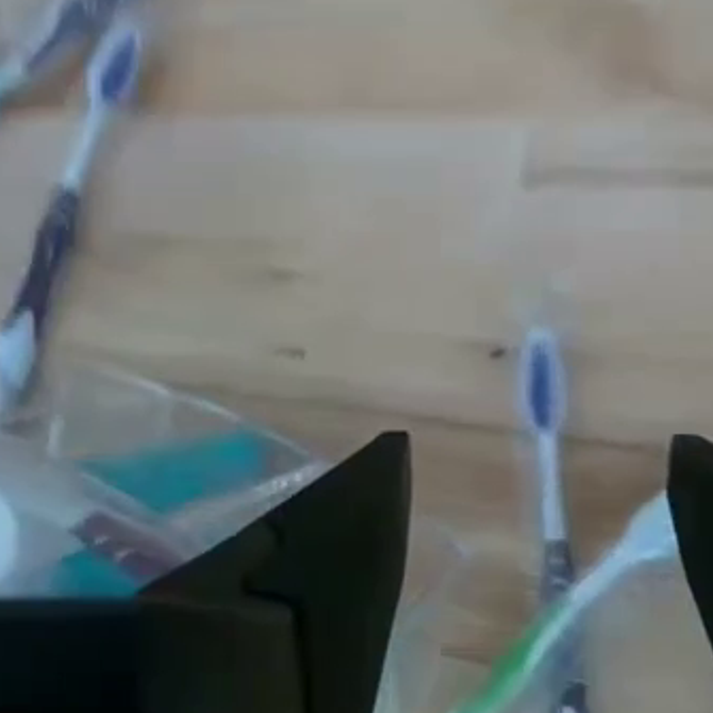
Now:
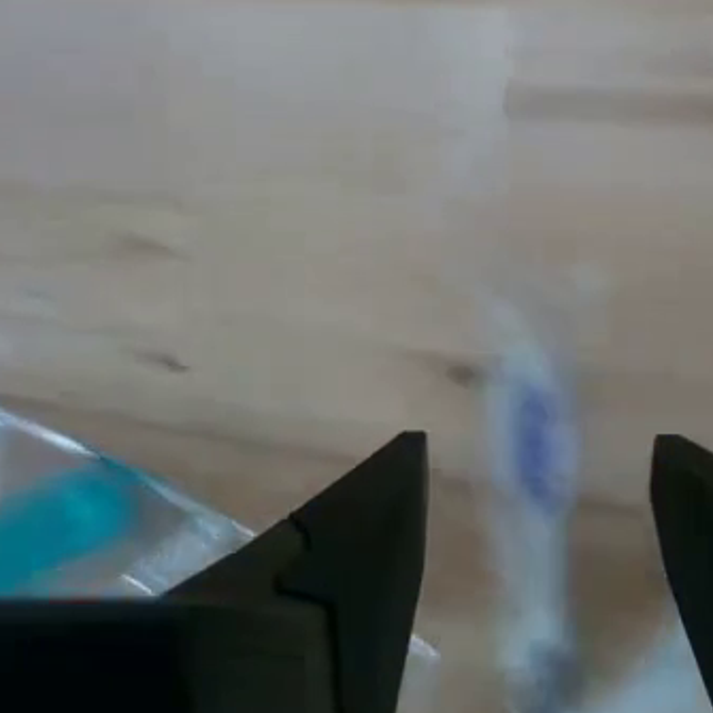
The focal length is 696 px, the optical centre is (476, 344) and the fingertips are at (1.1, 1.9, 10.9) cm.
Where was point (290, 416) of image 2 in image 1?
[375, 386]
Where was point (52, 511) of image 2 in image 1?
[207, 450]
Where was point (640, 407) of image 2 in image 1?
[615, 367]
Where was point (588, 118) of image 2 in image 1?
[574, 185]
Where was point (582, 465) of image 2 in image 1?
[578, 412]
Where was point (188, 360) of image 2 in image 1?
[308, 351]
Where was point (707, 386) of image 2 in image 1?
[657, 352]
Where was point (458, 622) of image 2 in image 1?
[493, 529]
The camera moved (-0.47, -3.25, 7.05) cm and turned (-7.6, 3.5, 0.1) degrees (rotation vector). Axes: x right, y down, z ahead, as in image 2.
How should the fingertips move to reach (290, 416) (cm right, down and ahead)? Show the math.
Same point in image 1: (375, 386)
Lens distortion: small
Without the rotation = (375, 386) rotated by (7.6, -3.5, -0.1) degrees = (331, 294)
Shift in y = 294 − 416 = -122 px
Pixels from centre = 294 − 344 = -50 px
Depth = (focal length × move down − pixels from centre × move ahead) ÷ shift = (696 × (-3.25) − (-50) × 7.05) ÷ (-122) = (-2262 − (-352.5)) ÷ (-122) = -1909.5 ÷ (-122) = 15.7 cm
Right of the camera = (x − centre x) × depth ÷ focal length = (290 − 476) × 15.7 ÷ 696 = -4.2 cm
Down from the camera = (y − centre y) × depth ÷ focal length = (416 − 344) × 15.7 ÷ 696 = 1.6 cm
Offset = (right, down, depth) − fingertips = (-4.2, 1.6, 15.7) − (1.1, 1.9, 10.9) = (-5.3, -0.3, 4.8) cm
Between the fingers? no
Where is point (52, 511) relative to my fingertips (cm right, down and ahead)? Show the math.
Same point in image 1: (207, 450)
Lens distortion: small
Without the rotation = (207, 450) rotated by (7.6, -3.5, -0.1) degrees = (160, 359)
Shift in y = 359 − 511 = -152 px
Pixels from centre = 359 − 344 = 15 px
Depth = (focal length × move down − pixels from centre × move ahead) ÷ shift = (696 × (-3.25) − 15 × 7.05) ÷ (-152) = (-2262 − 105.75) ÷ (-152) = -2367.75 ÷ (-152) = 15.6 cm
Right of the camera = (x − centre x) × depth ÷ focal length = (52 − 476) × 15.6 ÷ 696 = -9.5 cm
Down from the camera = (y − centre y) × depth ÷ focal length = (511 − 344) × 15.6 ÷ 696 = 3.7 cm
Offset = (right, down, depth) − fingertips = (-9.5, 3.7, 15.6) − (1.1, 1.9, 10.9) = (-10.6, 1.8, 4.7) cm
Between the fingers? no
